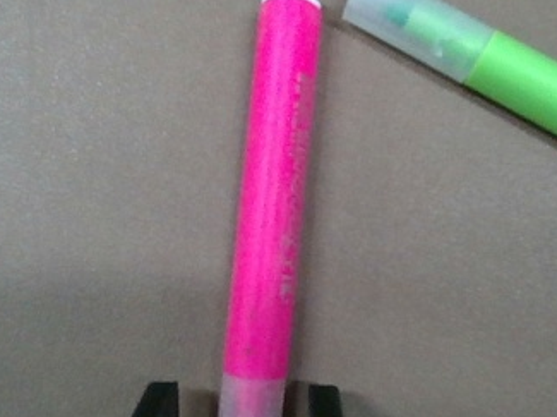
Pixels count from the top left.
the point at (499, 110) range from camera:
0.166 m
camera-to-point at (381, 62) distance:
0.171 m
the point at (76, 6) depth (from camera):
0.180 m
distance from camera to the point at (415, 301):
0.164 m
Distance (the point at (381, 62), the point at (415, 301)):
0.061 m
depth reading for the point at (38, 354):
0.171 m
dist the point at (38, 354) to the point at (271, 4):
0.107 m
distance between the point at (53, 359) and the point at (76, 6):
0.094 m
